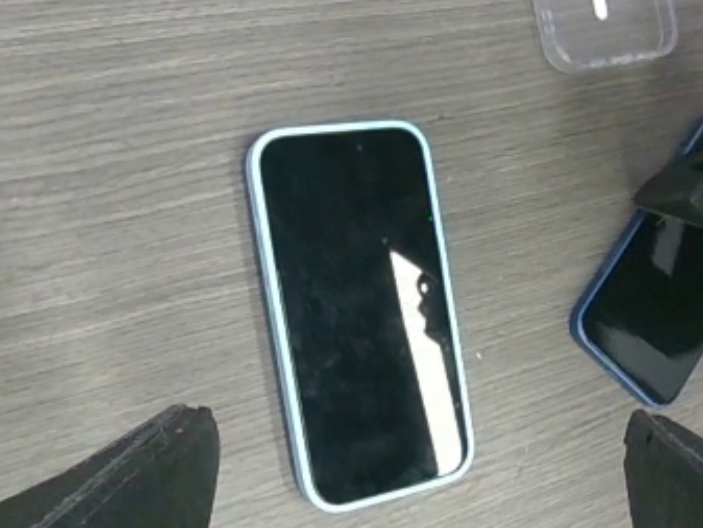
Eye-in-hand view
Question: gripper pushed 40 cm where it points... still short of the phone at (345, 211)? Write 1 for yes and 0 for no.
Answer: 0

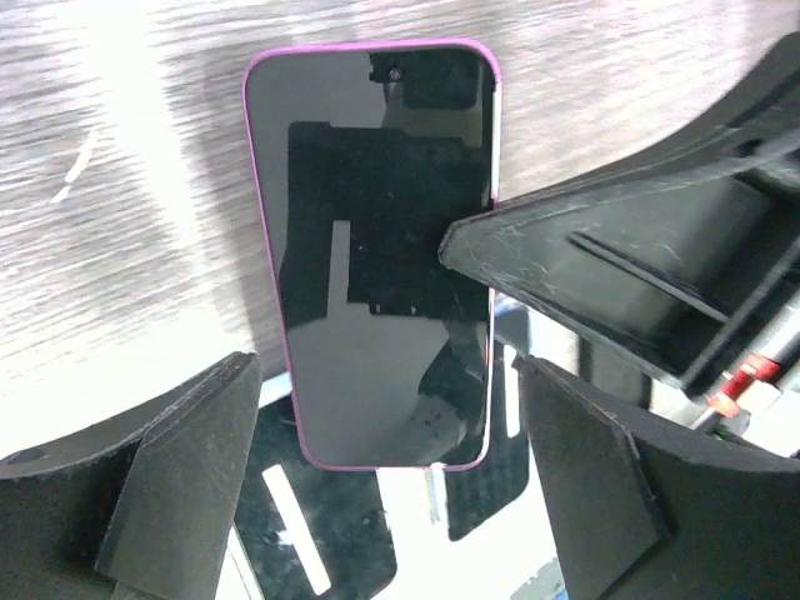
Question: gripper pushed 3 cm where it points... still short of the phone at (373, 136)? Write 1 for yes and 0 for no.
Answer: 1

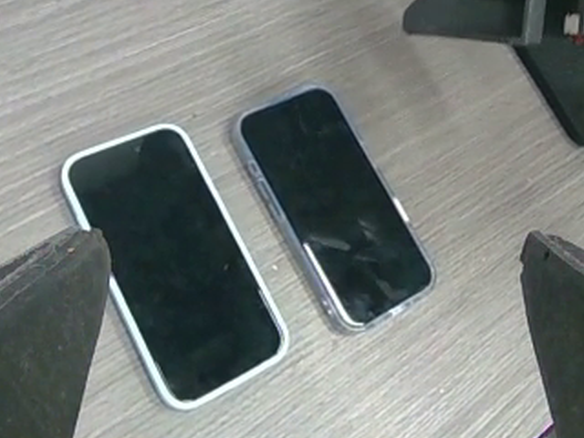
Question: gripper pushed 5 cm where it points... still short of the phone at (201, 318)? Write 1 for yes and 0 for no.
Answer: 1

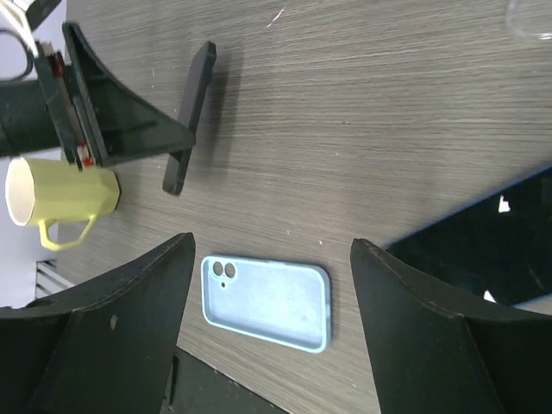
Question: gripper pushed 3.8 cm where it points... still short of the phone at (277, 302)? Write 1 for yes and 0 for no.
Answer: 1

